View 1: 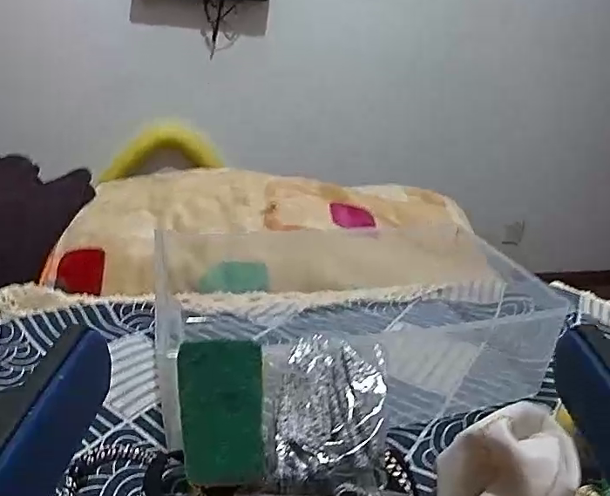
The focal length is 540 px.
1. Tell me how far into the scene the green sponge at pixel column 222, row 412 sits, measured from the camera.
8.4 in
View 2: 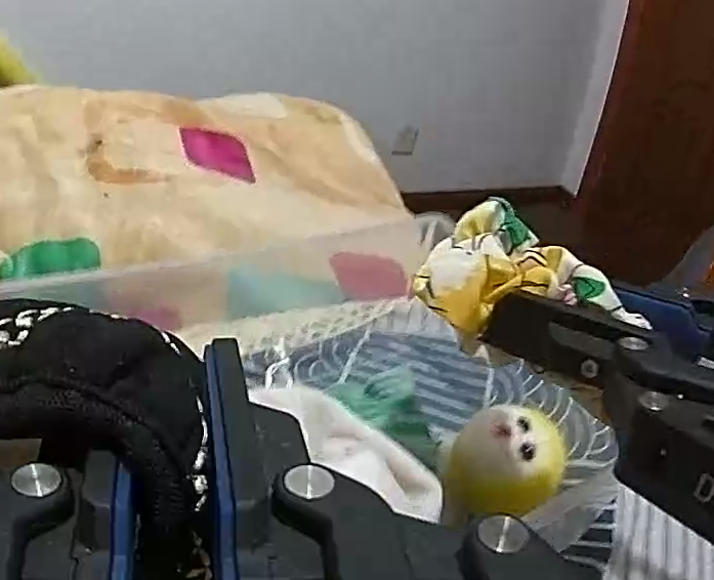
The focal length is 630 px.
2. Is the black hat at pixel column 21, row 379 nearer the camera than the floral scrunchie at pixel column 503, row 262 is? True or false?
true
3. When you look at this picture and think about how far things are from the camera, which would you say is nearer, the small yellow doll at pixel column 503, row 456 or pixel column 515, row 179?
the small yellow doll at pixel column 503, row 456
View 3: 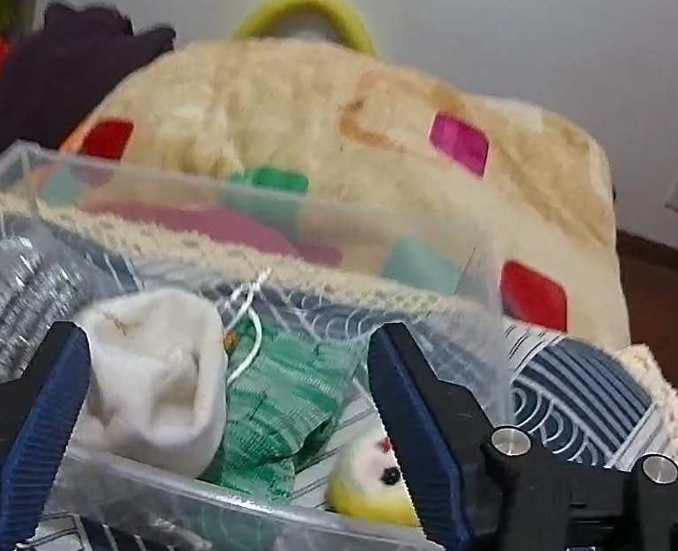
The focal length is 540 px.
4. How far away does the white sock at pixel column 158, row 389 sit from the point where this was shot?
6.5 in
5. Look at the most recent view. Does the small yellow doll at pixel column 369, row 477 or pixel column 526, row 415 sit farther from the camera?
pixel column 526, row 415
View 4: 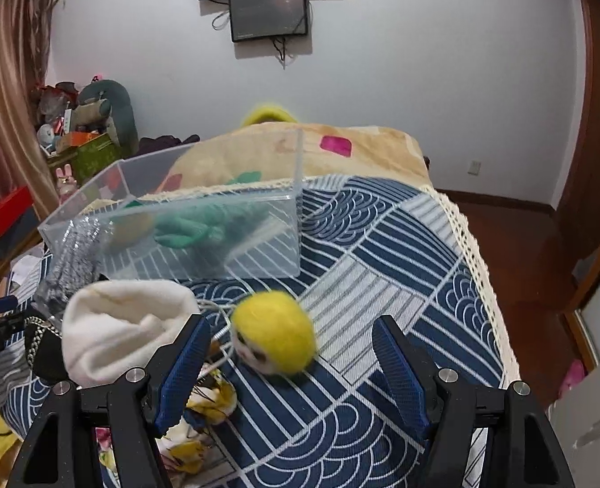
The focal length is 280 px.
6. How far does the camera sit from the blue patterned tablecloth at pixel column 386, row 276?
7.4 in
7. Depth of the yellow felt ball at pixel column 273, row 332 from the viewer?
5.0 in
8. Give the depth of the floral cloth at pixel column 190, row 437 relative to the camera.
3.9 in
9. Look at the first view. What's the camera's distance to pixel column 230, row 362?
8.8 in
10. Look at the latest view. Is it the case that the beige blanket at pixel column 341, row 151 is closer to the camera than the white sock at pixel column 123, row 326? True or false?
false
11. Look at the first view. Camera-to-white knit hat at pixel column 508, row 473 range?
8.0 in
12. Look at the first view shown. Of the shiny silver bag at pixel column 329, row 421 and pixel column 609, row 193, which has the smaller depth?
the shiny silver bag at pixel column 329, row 421
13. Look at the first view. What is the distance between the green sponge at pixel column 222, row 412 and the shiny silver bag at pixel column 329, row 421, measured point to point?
2.0 in
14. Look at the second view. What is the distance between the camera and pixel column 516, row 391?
12.5 in
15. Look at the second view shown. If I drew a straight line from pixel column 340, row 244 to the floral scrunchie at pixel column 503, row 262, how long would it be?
5.1 in
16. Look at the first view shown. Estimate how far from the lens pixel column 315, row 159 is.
67.3 in
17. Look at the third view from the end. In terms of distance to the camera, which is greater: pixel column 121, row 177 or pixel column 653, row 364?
pixel column 121, row 177
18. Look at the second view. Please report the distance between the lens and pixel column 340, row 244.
11.8 in
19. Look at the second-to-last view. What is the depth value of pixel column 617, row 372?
11.5 in
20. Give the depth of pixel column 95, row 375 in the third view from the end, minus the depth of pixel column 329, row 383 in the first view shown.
-6.2 in
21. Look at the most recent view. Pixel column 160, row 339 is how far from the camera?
4.5 in
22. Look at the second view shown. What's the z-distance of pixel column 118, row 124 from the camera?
26.2 in
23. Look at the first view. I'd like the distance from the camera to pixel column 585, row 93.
71.1 in
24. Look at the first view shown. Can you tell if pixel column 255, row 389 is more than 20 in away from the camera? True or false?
false
